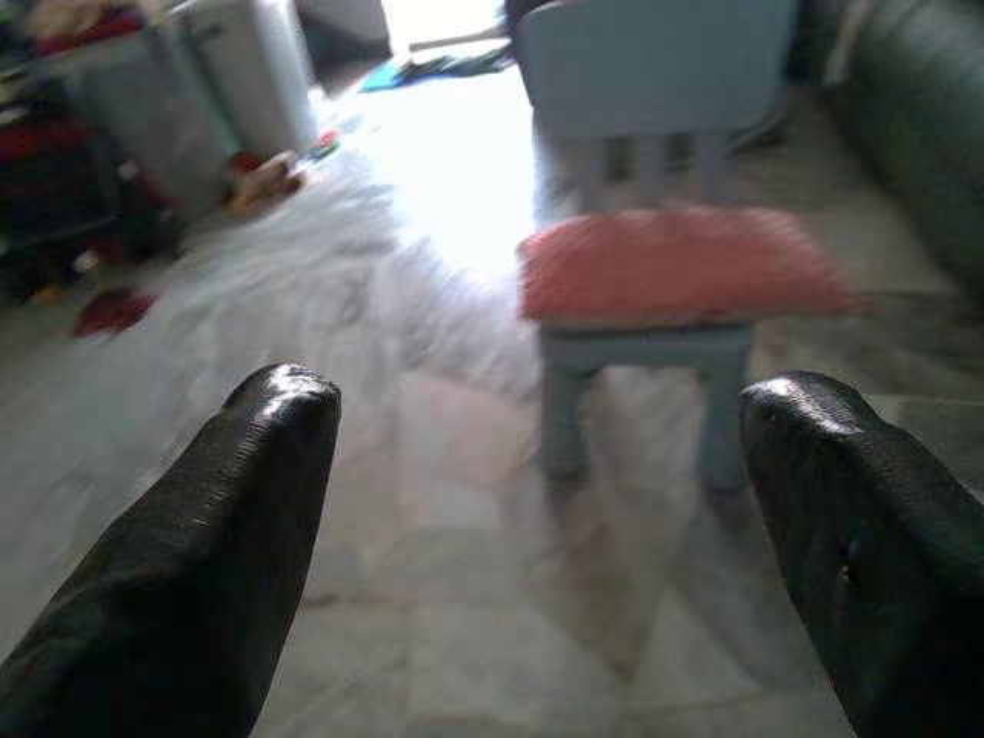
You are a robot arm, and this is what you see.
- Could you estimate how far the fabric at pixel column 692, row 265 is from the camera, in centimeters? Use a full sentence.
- The fabric at pixel column 692, row 265 has a depth from the camera of 84.3 centimetres.
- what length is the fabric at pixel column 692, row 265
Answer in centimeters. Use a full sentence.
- Measured along its longest side, the fabric at pixel column 692, row 265 is about 40.4 centimetres.
